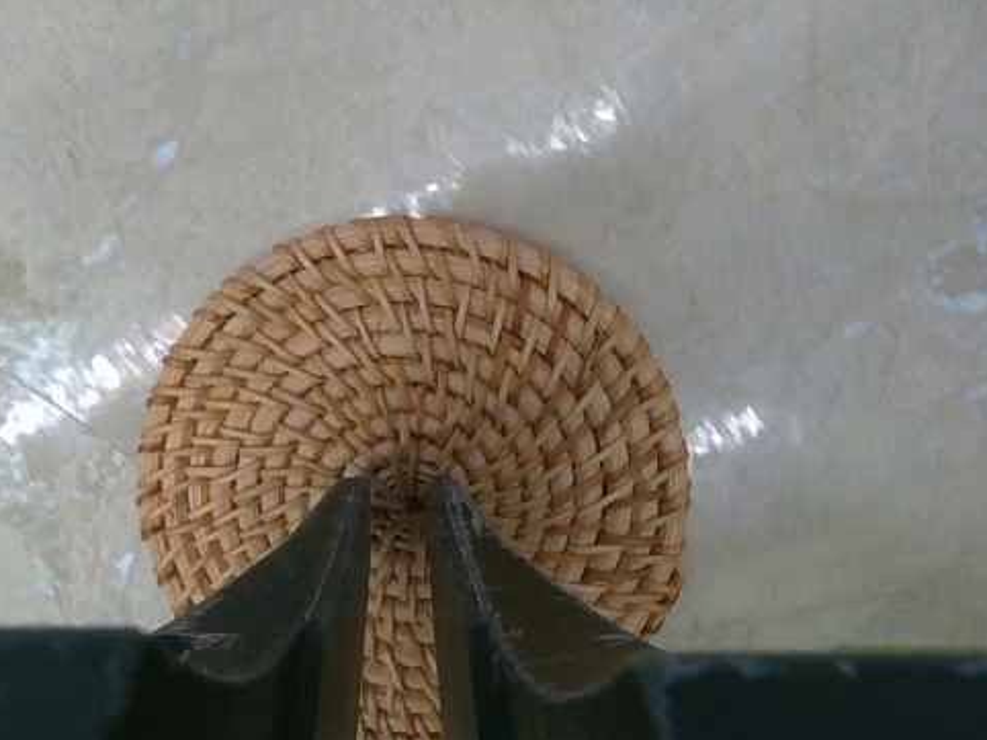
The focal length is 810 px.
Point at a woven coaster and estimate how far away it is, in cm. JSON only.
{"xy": [398, 351], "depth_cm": 15.1}
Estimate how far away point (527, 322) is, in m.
0.146
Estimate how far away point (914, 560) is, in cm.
15.0
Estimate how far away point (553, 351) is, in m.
0.145
